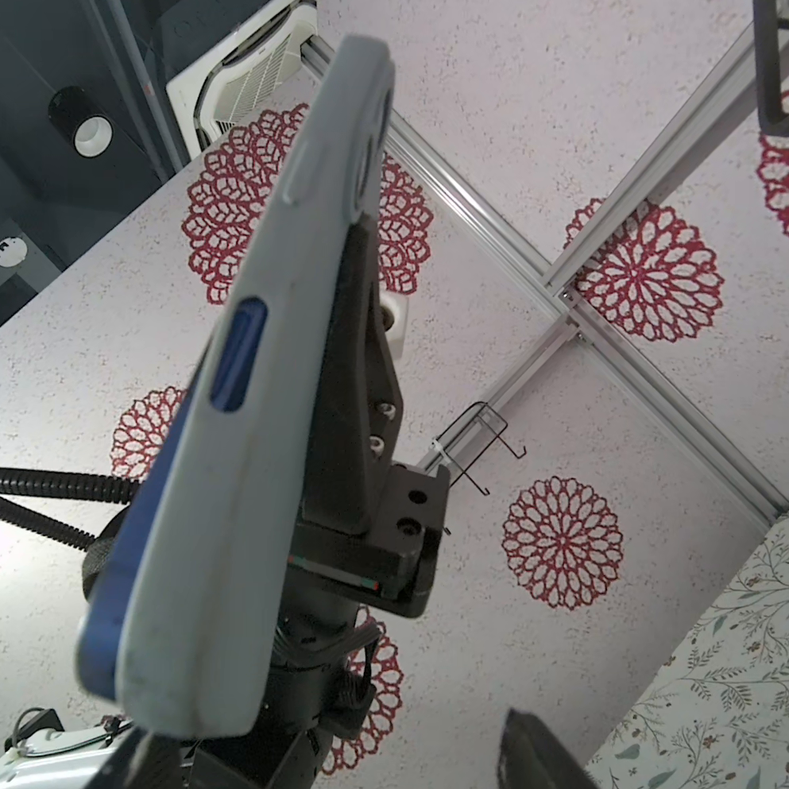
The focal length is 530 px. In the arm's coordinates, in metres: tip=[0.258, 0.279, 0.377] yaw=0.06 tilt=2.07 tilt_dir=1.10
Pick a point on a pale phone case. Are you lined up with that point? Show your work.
Pale phone case: pixel (245, 472)
Going straight down, the gripper lands at: (337, 744)
Gap right in the image ≈ 0.018 m (measured parallel to the ground, though from here the point appears left of the landing spot)
Gap up in the image ≈ -0.023 m (measured parallel to the ground, though from here the point appears above the landing spot)
Image right, in the arm's axes = (cos(yaw), sin(yaw)) = (cos(0.06), sin(0.06)) = (0.998, 0.060)
Image up, in the arm's axes = (-sin(yaw), cos(yaw)) = (-0.060, 0.998)
Move = gap right × image right + gap up × image up = 0.018 × (0.998, 0.060) + (-0.023) × (-0.060, 0.998) = (0.019, -0.022) m
Goal = tip + move = (0.258, 0.279) + (0.019, -0.022) = (0.277, 0.257) m
Distance to move = √(0.019² + (-0.022)²) = 0.029 m
Lined up (within 0.02 m)? 0.029 ≥ 0.02, so no
